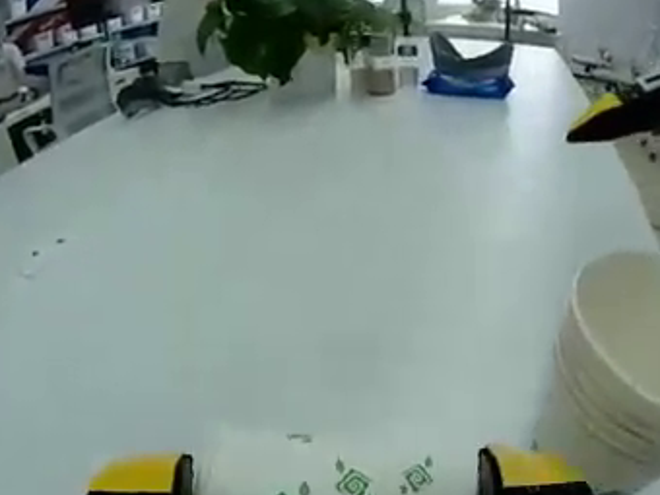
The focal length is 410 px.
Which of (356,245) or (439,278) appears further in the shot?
(356,245)

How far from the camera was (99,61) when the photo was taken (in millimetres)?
1953

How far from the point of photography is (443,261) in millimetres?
309

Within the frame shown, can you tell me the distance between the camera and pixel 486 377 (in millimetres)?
214

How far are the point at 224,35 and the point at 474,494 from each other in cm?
84.1

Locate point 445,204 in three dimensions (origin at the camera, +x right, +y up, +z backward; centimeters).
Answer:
(11.0, 4.1, -38.1)

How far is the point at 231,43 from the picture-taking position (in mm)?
734

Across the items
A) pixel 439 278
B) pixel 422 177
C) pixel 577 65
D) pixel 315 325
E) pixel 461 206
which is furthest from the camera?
pixel 577 65

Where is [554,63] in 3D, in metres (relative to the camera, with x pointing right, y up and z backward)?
(0.749, 0.626, -1.133)

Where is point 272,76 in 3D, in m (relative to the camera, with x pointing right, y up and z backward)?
(-0.112, 0.335, -0.753)

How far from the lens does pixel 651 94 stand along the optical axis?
0.206 meters

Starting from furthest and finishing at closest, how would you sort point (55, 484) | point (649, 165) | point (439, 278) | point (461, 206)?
point (649, 165), point (461, 206), point (439, 278), point (55, 484)

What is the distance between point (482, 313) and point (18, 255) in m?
0.505

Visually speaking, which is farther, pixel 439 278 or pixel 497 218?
pixel 497 218

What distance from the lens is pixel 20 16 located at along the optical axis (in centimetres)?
326.1

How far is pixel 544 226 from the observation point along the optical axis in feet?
1.100

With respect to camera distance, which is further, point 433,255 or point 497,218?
point 497,218

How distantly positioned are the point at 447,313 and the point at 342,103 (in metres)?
0.568

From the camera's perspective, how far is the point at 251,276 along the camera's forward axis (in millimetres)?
317

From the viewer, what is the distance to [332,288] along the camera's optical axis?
29.5 centimetres

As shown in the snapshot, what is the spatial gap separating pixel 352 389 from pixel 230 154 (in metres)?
0.438

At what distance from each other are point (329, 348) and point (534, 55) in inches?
59.91

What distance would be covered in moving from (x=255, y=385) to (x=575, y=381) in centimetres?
17.9
